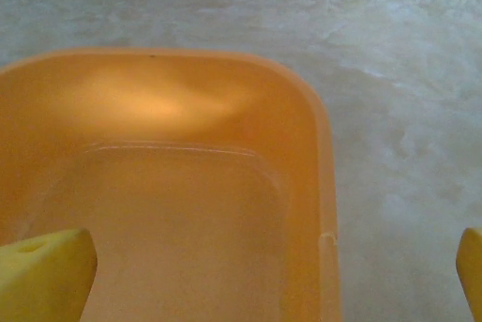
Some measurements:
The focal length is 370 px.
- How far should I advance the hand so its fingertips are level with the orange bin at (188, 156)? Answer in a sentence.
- The along-axis distance from the fingertips to the orange bin at (188, 156) works out to 10.8 centimetres.
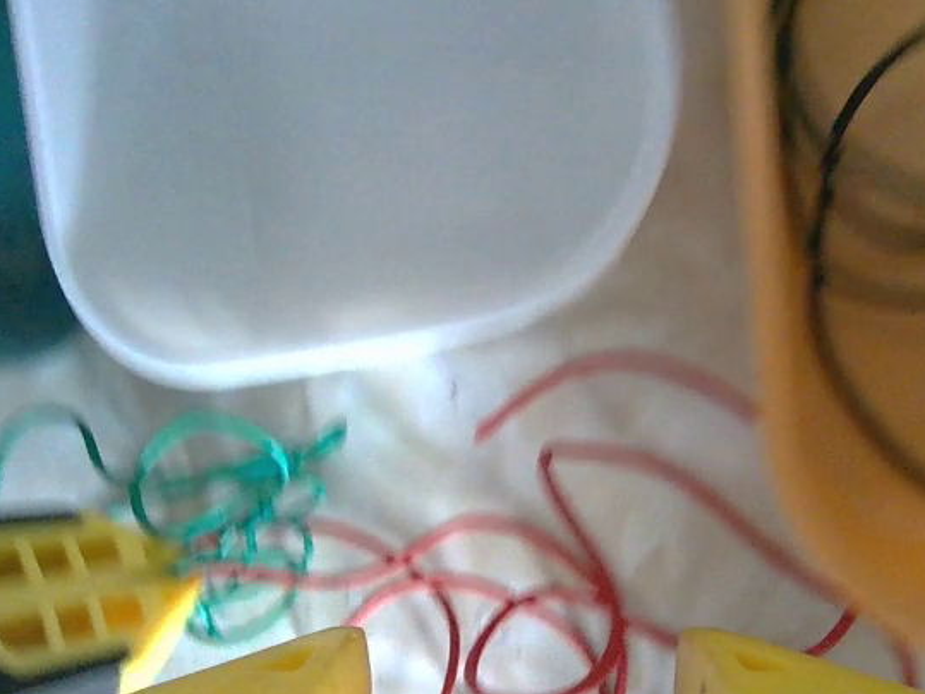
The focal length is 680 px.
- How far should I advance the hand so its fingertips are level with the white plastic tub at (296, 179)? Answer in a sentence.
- The along-axis distance from the fingertips to the white plastic tub at (296, 179) works out to 16.7 centimetres.
